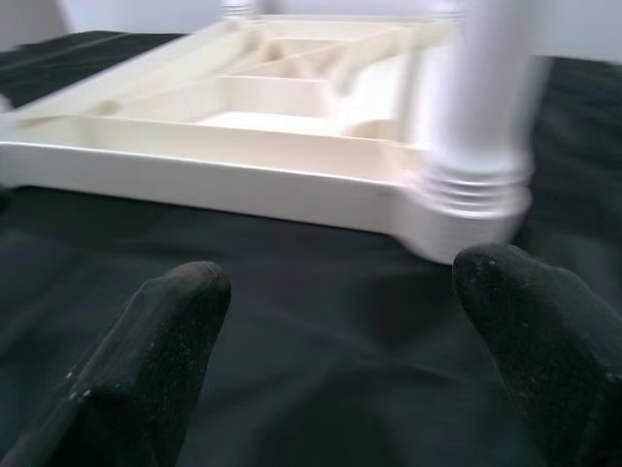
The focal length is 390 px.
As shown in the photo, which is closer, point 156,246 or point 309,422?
point 309,422

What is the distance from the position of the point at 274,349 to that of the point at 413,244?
0.090m

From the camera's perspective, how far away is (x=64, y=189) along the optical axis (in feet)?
0.887

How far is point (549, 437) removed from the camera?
69 mm

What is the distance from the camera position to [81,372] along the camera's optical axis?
0.193ft

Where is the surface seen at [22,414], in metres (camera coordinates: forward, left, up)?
(0.147, 0.108, -0.070)

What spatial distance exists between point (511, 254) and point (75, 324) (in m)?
0.185

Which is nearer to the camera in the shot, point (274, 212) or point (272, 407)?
point (272, 407)

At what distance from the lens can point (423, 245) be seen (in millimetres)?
201

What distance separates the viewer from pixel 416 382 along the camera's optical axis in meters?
0.159

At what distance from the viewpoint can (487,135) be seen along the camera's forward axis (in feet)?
0.569

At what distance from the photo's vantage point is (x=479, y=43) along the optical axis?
0.156 m

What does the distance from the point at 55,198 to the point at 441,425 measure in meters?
0.273

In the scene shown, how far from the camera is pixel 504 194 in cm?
18.7

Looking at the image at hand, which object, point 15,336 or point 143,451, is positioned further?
point 15,336

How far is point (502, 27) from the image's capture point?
151 mm

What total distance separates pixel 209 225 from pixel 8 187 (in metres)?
0.161

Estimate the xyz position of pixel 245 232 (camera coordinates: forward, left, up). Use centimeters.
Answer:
(23.1, 3.9, -0.2)

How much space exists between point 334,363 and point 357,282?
0.046m

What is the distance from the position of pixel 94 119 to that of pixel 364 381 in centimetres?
26.1

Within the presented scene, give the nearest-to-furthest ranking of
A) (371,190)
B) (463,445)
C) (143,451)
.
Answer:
(143,451) → (463,445) → (371,190)

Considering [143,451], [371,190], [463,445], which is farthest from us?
[371,190]

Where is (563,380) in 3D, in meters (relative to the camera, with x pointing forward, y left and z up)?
(0.065, -0.041, -0.025)
